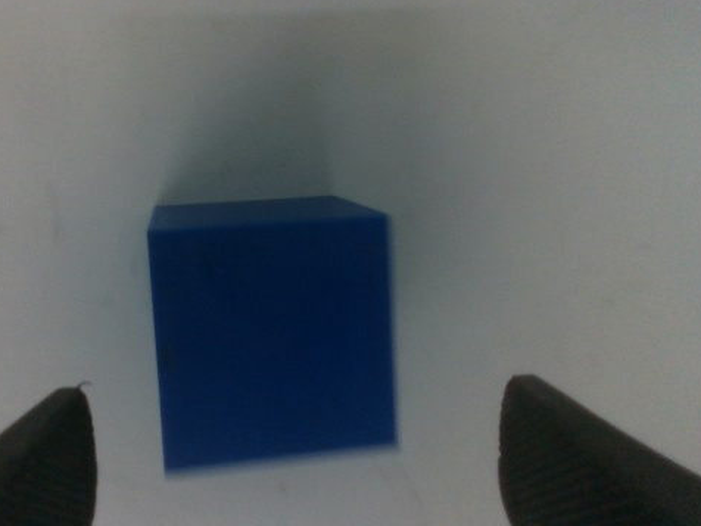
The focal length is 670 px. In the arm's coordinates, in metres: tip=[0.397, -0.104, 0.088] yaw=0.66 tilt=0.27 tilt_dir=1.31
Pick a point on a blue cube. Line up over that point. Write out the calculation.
Blue cube: at (274, 335)
Where the gripper would land: (271, 390)
Error right in the picture ~ 0.001 m
Error up in the picture ~ 0.013 m
Picture right, in the arm's axes = (cos(yaw), sin(yaw)) = (cos(0.66), sin(0.66)) = (0.790, 0.613)
Picture up, in the arm's axes = (-sin(yaw), cos(yaw)) = (-0.613, 0.790)
Move = error right * picture right + error up * picture up = 0.001 * (0.790, 0.613) + 0.013 * (-0.613, 0.790) = (-0.007, 0.011) m
Target = tip + move = (0.397, -0.104) + (-0.007, 0.011) = (0.390, -0.093) m
Length of the move = sqrt((-0.007)**2 + 0.011**2) = 0.013 m
Lined up before moving (within 0.02 m)? 0.013 < 0.02, so yes
